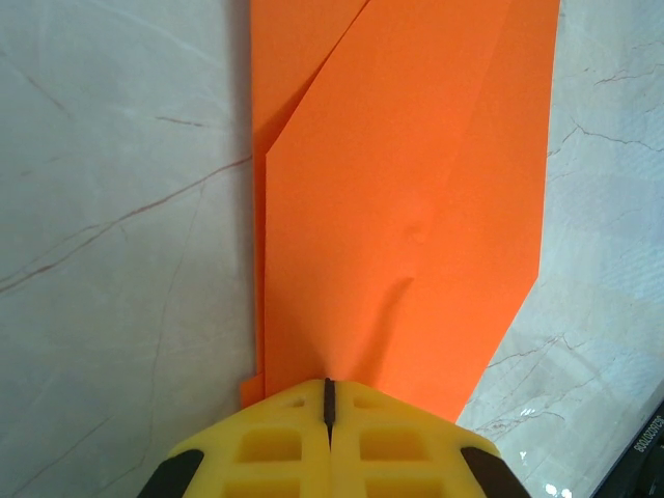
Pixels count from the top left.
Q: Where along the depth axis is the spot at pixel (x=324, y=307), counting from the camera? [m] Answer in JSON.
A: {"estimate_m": 0.09}
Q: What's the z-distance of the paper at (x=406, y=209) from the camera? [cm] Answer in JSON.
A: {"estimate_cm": 9}
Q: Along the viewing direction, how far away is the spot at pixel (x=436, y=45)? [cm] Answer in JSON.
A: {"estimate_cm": 9}
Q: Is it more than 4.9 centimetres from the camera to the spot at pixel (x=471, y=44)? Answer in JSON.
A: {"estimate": true}
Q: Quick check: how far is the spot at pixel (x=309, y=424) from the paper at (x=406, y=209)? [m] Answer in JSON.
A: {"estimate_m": 0.05}
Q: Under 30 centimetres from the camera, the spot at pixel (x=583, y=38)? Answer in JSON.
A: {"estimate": true}
